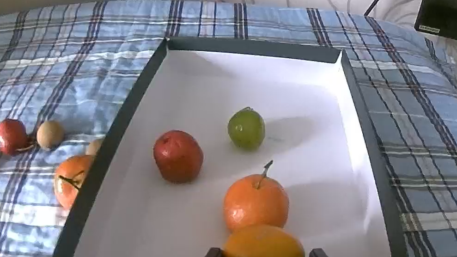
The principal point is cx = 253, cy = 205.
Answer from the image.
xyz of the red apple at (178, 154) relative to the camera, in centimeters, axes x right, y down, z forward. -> (-5.4, -1.1, 21.3)
